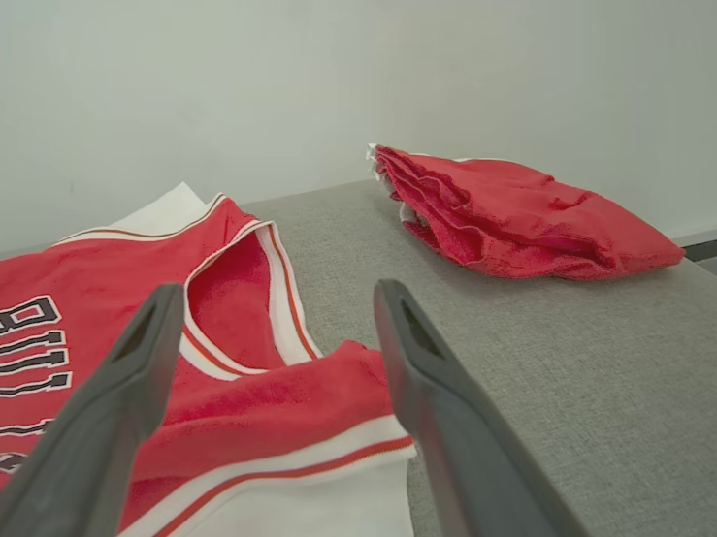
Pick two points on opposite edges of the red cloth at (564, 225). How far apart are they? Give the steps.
Actual span ≈ 16.1 cm
Opposite edges: (410, 207), (668, 238)
Span in the image = √((668 - 410)² + (238 - 207)²) = 260 px
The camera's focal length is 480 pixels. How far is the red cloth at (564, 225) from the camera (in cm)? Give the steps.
Depth = focal length × actual span / span in the image = 480 × 16.1 / 260 = 29.7 cm
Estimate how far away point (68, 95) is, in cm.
54.9
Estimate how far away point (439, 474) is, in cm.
7.4
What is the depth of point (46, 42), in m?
0.521
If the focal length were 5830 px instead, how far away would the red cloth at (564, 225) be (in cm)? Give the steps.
Depth = focal length × actual span / span in the image = 5830 × 16.1 / 260 = 361.0 cm
